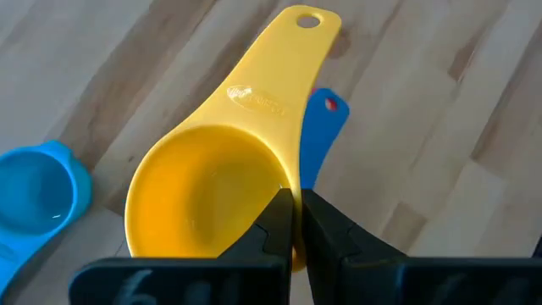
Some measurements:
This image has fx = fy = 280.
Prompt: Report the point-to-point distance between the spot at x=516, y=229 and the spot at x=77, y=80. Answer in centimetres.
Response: 40.0 centimeters

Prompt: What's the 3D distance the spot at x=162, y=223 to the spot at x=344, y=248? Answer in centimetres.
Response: 8.4 centimeters

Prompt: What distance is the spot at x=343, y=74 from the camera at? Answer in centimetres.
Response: 24.3 centimeters

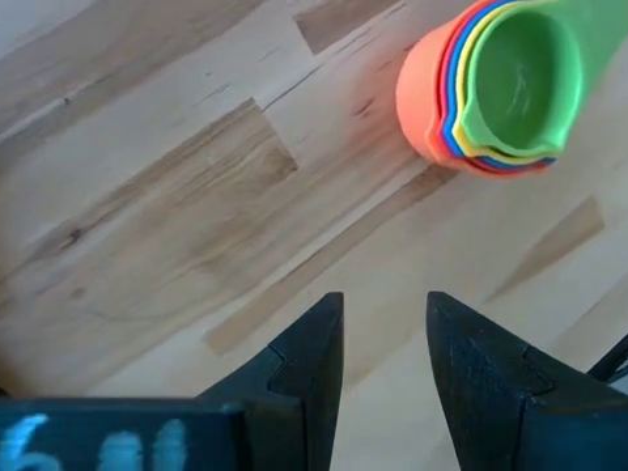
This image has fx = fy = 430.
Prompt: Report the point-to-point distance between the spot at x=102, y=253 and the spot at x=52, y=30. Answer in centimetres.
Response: 10.1 centimeters

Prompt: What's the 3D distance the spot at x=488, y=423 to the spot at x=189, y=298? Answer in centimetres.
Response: 19.0 centimeters

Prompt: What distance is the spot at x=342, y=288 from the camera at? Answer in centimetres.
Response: 25.5 centimeters

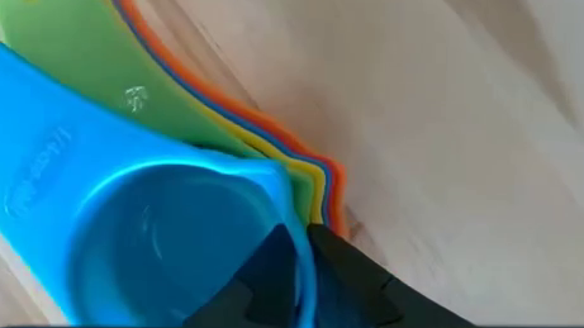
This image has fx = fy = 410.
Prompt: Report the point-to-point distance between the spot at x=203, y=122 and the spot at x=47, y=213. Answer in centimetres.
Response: 4.8 centimeters

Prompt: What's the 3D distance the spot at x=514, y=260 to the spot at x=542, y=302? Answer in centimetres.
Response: 2.1 centimeters

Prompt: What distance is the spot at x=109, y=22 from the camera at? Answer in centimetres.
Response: 11.1 centimeters

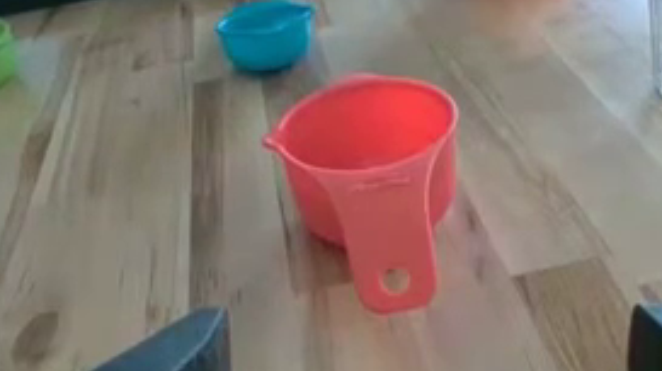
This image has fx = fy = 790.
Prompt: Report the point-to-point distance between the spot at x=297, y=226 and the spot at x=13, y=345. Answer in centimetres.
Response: 13.2 centimeters

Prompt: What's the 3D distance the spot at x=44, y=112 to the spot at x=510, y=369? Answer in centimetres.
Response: 36.8 centimeters

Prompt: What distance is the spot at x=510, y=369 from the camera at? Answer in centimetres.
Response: 27.6 centimeters

